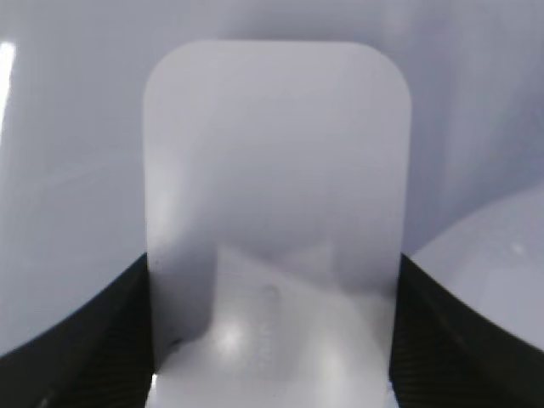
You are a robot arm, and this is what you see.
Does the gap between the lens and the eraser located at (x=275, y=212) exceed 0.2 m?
no

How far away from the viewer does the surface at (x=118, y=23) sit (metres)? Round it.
About 0.12 m.

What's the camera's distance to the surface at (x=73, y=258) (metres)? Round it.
I'd estimate 0.14 m.

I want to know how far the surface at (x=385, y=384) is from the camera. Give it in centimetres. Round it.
That's 11 cm.

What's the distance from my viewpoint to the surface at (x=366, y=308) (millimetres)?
101 mm, roughly.

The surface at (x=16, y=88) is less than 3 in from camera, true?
no

